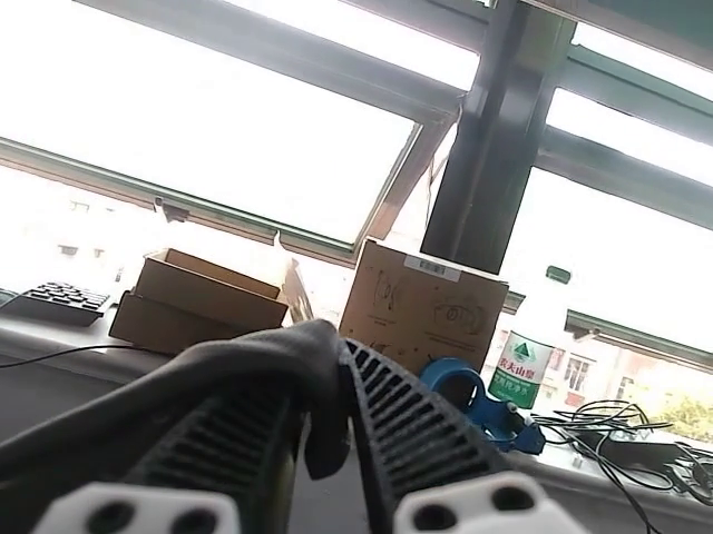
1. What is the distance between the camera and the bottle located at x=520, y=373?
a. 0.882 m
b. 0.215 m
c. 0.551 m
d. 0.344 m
c
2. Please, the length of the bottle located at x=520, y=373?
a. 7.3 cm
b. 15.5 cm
b
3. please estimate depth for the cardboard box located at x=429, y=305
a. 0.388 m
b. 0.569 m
b
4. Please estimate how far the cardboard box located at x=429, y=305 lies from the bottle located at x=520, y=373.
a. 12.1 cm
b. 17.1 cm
a
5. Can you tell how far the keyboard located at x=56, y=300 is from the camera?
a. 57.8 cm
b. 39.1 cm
a
